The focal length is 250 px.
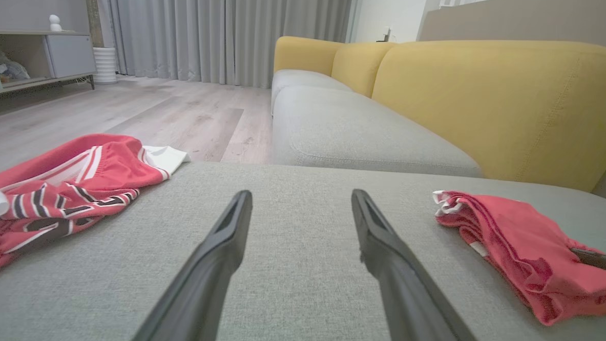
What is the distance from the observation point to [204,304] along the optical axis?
0.059 m

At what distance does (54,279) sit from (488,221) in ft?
1.290

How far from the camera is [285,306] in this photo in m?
0.189

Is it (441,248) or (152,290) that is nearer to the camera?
(152,290)

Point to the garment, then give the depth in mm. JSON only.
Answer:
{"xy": [516, 250], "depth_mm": 208}

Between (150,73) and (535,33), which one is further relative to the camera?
(150,73)

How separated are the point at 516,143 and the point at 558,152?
0.297 feet

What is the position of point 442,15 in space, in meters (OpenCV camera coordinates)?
(0.838, -0.936, 1.504)

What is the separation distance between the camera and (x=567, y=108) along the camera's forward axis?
1.868 feet

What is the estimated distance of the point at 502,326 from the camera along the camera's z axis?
190mm

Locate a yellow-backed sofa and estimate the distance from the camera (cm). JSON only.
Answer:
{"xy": [485, 96], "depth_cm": 76.3}

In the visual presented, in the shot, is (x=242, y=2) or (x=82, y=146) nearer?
(x=82, y=146)

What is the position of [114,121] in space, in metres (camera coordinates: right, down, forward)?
(-1.282, -0.336, 1.669)

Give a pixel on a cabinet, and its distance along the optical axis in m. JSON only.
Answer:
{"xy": [29, 55], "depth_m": 1.807}

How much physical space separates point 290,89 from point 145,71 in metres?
2.970

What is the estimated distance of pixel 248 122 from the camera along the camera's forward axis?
196.0 centimetres

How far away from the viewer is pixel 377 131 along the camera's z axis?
74.3cm

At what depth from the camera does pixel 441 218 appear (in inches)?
11.89

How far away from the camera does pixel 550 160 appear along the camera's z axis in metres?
0.618

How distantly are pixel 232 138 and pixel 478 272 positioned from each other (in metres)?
1.548
